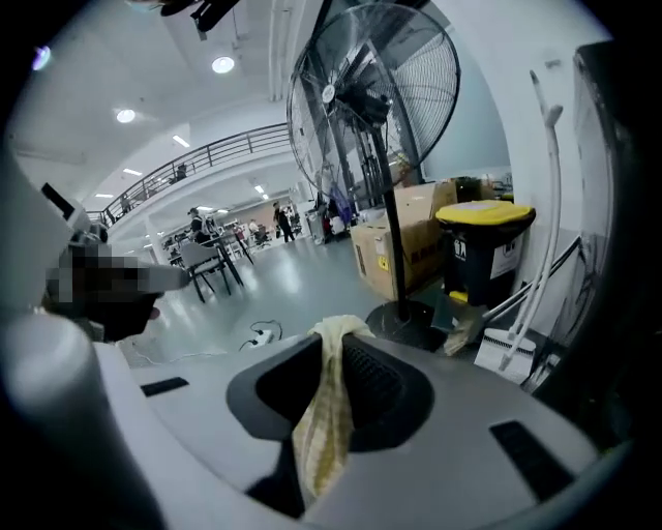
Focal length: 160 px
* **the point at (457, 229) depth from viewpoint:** 609 mm
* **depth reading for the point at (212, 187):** 3911 mm
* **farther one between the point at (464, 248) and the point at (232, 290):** The point at (232, 290)
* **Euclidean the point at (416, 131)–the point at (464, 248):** 1309 mm
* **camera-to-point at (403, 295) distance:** 690 mm
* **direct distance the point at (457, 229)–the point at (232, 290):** 2440 mm
